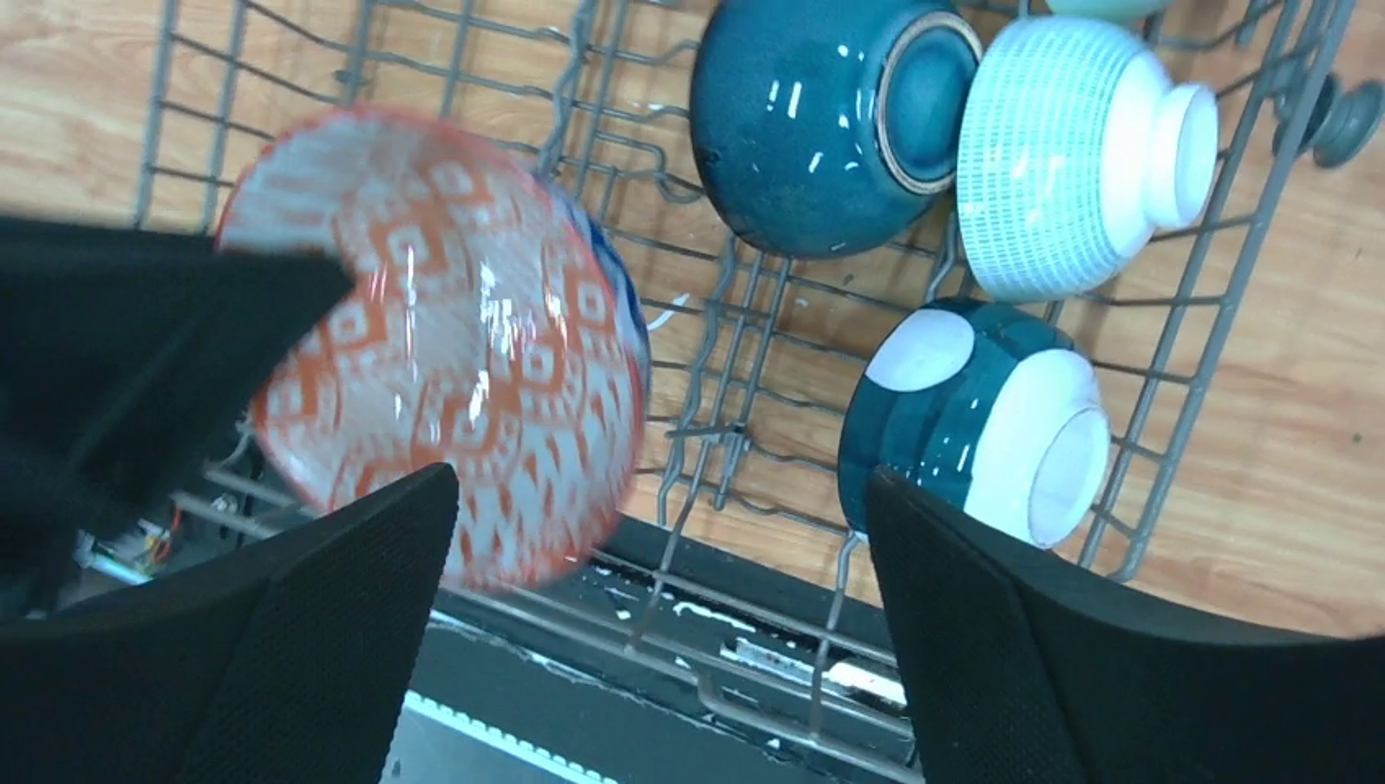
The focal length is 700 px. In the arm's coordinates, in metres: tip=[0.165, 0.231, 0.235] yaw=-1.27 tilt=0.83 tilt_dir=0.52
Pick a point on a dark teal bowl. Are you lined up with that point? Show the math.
Dark teal bowl: pixel (828, 77)
Where the gripper would land if lowered vertically: (770, 401)
Gap right in the image: about 0.030 m
Gap up in the image: about 0.118 m
Image right, in the arm's axes = (cos(yaw), sin(yaw)) = (cos(-1.27), sin(-1.27)) = (0.296, -0.955)
Image up, in the arm's axes = (-sin(yaw), cos(yaw)) = (0.955, 0.296)
Move = gap right * image right + gap up * image up = 0.030 * (0.296, -0.955) + 0.118 * (0.955, 0.296) = (0.122, 0.006) m
Target = tip + move = (0.165, 0.231) + (0.122, 0.006) = (0.287, 0.237) m
Length of the move = sqrt(0.122^2 + 0.006^2) = 0.122 m
Lined up (within 0.02 m)? 0.122 >= 0.02, so no
